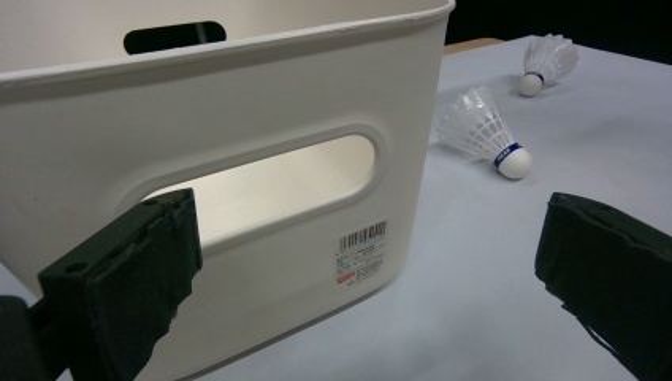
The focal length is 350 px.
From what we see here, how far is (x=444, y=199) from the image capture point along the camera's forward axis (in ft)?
0.883

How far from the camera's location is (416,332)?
184 mm

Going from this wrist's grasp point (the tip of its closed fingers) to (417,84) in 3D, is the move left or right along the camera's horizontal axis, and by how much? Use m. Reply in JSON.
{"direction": "right", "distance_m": 0.022}

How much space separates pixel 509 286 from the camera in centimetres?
20.4

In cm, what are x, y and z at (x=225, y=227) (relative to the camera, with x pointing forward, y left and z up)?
(25.0, 8.0, -2.7)

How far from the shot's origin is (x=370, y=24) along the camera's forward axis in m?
0.106

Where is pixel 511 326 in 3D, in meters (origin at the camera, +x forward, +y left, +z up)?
(0.184, -0.094, -0.073)

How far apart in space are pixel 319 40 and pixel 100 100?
2.35 inches

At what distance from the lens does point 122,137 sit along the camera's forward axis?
0.090 m

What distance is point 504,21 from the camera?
0.932m

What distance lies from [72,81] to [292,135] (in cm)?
5.9

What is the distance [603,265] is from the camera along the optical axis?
0.071m

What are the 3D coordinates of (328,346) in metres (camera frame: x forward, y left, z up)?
(0.180, 0.004, -0.082)

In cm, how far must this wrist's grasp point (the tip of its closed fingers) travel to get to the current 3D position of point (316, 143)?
3.0

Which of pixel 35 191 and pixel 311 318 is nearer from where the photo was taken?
pixel 35 191

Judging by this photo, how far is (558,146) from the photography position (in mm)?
321

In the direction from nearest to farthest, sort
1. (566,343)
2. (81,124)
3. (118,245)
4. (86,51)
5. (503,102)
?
(118,245), (81,124), (566,343), (86,51), (503,102)

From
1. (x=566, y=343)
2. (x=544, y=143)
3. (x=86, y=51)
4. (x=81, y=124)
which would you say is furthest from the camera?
(x=544, y=143)

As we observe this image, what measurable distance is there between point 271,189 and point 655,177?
1.031 feet

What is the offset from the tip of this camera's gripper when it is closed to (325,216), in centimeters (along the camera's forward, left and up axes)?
(2.9, 1.4, -0.3)

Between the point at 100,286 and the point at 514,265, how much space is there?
0.222m

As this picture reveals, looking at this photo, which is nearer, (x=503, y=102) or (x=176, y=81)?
(x=176, y=81)

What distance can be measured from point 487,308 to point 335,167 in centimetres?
15.1

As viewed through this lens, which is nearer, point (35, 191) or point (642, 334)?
point (642, 334)

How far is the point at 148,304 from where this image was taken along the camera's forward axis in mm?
66

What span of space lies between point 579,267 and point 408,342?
12.2 centimetres

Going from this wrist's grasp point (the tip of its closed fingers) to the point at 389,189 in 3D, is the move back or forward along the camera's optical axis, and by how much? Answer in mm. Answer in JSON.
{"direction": "forward", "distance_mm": 40}
